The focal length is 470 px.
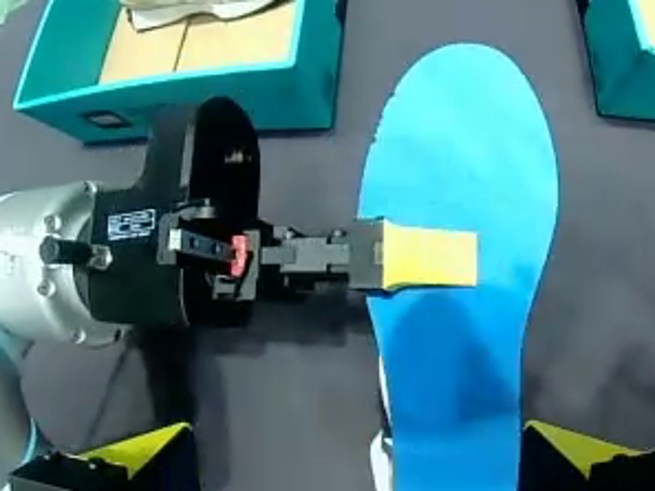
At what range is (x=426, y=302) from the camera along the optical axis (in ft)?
0.615

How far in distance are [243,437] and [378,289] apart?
14.87 inches

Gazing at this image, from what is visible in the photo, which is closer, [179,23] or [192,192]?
[192,192]

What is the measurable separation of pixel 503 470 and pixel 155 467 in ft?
0.525

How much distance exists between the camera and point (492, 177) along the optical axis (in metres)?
0.190

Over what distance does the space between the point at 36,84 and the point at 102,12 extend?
174mm

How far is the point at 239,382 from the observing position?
48.8 cm

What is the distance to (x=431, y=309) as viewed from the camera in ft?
0.613

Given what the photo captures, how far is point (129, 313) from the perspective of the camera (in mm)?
200

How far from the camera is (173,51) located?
57.0cm

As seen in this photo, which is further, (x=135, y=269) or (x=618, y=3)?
(x=618, y=3)

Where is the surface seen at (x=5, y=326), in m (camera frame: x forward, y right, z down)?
(0.227, -0.192, 0.046)

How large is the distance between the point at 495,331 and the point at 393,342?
43mm

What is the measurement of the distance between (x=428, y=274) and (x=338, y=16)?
0.410 m

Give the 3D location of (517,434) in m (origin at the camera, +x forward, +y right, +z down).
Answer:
(0.180, 0.082, 0.083)

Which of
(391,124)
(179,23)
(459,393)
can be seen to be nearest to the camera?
(459,393)

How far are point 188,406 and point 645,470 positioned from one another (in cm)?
50.6

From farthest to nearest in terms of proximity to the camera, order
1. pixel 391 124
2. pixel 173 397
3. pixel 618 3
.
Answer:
pixel 173 397 → pixel 618 3 → pixel 391 124

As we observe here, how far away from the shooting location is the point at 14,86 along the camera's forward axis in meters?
0.676

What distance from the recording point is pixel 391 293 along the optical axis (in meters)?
0.191

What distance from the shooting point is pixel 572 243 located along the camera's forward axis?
421mm

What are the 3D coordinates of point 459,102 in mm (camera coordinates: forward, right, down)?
(204, 60, -67)
